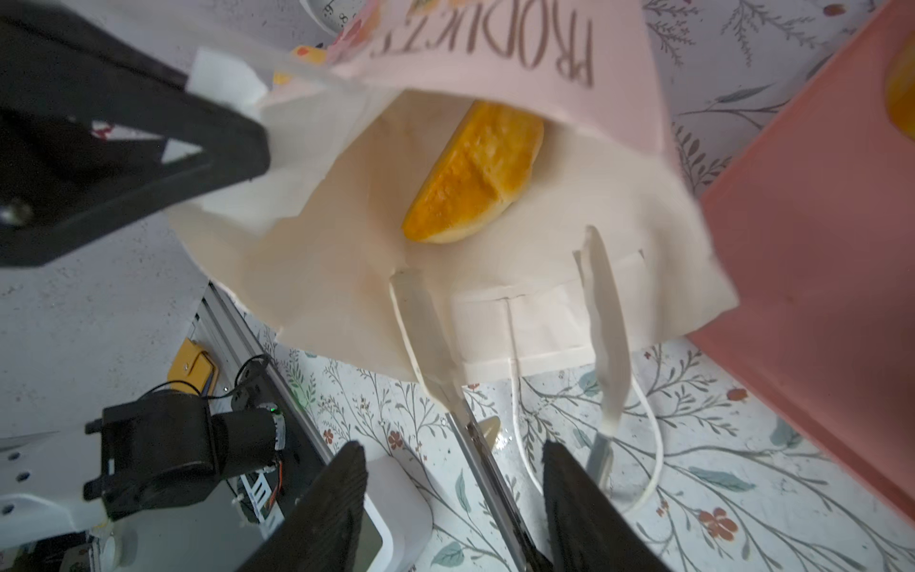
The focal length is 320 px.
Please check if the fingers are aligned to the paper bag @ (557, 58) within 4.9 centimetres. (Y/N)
N
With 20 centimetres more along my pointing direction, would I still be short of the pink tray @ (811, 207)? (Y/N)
N
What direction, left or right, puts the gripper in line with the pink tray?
right
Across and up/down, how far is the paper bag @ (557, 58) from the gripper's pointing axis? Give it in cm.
right by 2.4, up by 9.6
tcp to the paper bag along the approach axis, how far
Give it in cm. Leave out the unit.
2.3
